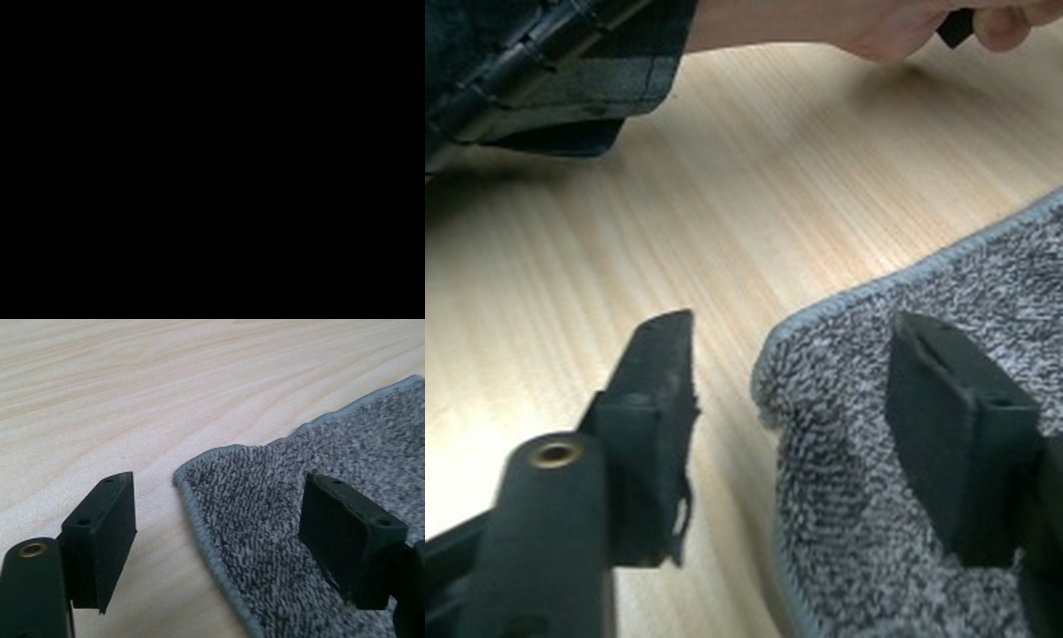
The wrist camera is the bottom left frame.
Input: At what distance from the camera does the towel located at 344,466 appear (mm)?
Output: ~138 millimeters
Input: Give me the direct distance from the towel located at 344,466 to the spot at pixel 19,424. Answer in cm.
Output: ~15.3 centimeters
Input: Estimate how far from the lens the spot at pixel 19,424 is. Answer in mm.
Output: ~128 millimeters
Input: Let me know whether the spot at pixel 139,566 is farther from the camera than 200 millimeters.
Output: no
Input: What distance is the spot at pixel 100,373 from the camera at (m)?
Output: ~0.151 meters
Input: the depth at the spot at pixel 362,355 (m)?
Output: ~0.198 meters
